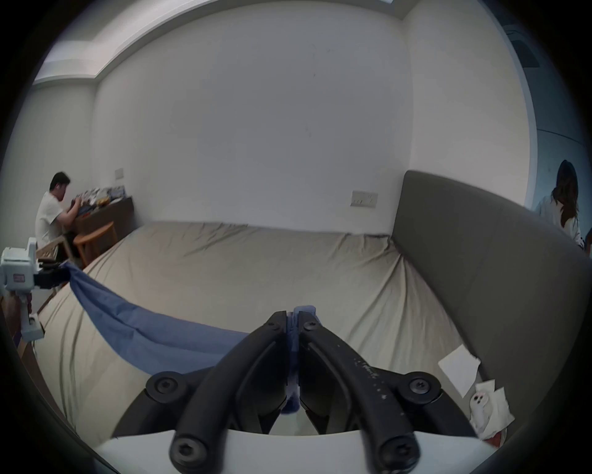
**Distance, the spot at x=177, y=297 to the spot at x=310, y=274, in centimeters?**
~55.5 cm

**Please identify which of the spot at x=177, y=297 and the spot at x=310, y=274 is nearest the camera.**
The spot at x=177, y=297 is nearer the lens.

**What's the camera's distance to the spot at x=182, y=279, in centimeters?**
64.2 cm or so.

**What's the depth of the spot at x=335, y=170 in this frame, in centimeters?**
100.1 cm from the camera.

